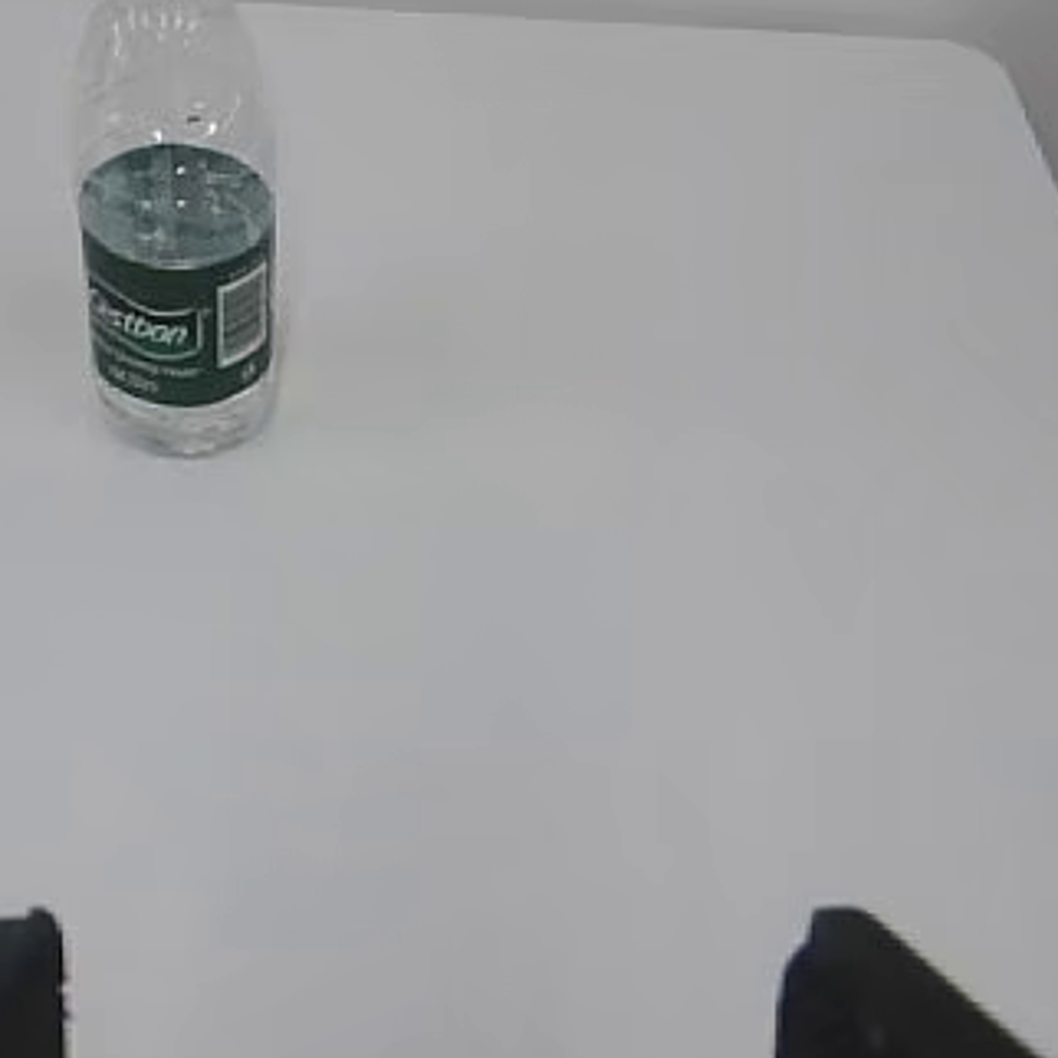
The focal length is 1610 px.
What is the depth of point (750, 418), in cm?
55.2
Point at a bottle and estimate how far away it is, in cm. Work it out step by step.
Position in the image: (175, 211)
Edges: (73, 177), (277, 177)
Size in the image = 277 - 73 = 204 px
Actual size ≈ 5.7 cm
Distance = focal length * actual size / size in the image = 1610 * 5.7 / 204 = 45.0 cm
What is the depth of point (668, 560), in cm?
50.6
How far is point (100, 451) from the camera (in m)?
0.517
